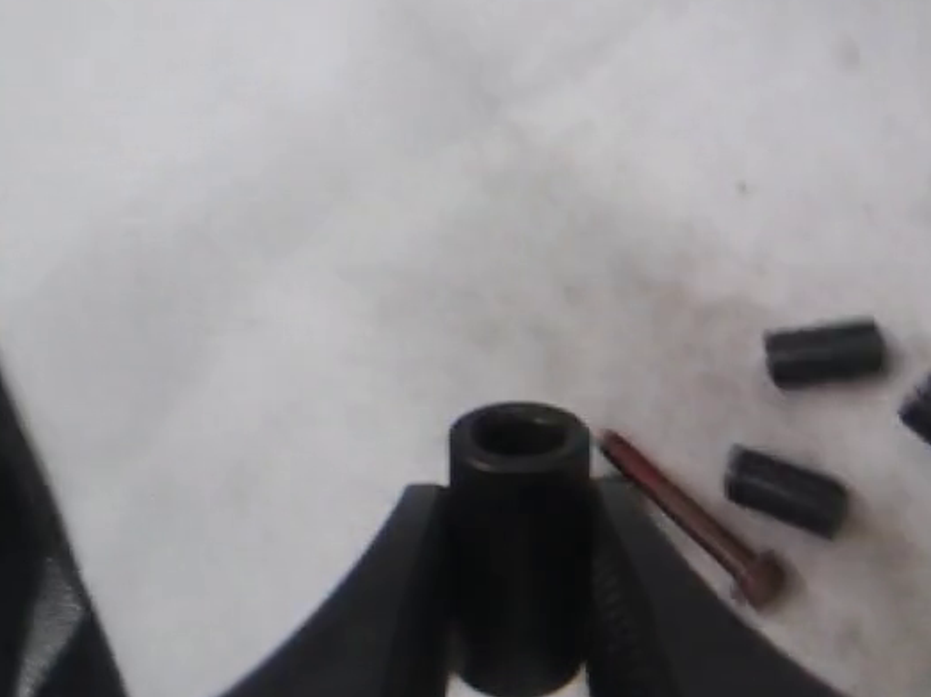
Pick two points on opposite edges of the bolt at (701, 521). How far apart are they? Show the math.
True size: about 7.9 cm
Edges: (611, 431), (777, 596)
Size in pixels = sqrt((777 - 611)^2 + (596 - 431)^2) = 234 px
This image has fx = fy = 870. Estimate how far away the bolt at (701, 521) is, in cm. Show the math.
Depth = focal length * true size / size in pixels = 870 * 7.9 / 234 = 29.4 cm
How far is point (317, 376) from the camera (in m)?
0.39
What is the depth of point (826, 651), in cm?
27.8
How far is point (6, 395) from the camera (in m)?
0.48
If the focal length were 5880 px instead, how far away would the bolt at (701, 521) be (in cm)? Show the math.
Depth = focal length * true size / size in pixels = 5880 * 7.9 / 234 = 198.5 cm
